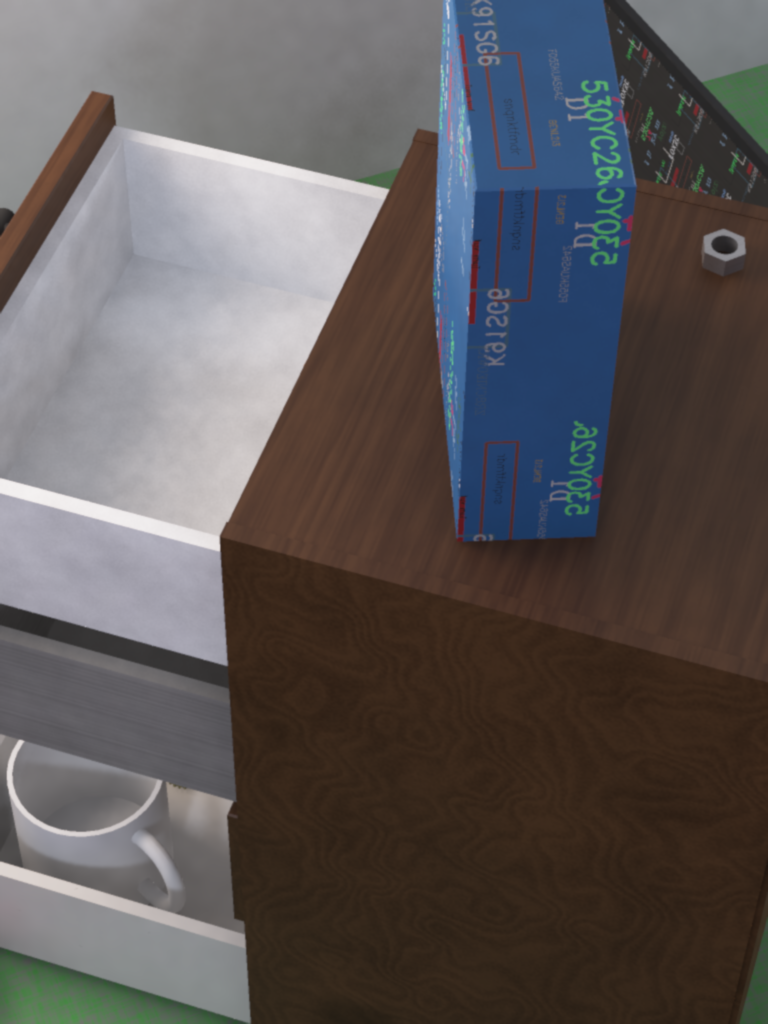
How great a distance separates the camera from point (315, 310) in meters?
1.313

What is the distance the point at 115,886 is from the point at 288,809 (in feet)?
0.865

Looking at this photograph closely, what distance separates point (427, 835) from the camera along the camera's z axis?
1190mm

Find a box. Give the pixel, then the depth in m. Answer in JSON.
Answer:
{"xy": [529, 261], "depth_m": 0.939}

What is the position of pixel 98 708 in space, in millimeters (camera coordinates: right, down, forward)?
(-142, 98, 1230)

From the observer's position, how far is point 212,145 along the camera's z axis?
1.819 m

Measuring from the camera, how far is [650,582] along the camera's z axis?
1.053 meters

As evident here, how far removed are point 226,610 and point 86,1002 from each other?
1.419ft

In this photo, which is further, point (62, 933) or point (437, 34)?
point (437, 34)

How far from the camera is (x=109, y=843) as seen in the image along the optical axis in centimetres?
140.7

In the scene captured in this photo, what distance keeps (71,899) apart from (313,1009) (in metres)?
0.150

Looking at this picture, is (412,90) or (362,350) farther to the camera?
(412,90)

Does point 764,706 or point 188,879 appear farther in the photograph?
point 188,879

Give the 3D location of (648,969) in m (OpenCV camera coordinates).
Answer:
(0.130, 0.224, 1.216)

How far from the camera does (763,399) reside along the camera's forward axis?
1.122 metres

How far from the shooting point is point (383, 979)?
1.309 meters

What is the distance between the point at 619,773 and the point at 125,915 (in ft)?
1.281

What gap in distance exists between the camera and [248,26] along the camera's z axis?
5.744ft
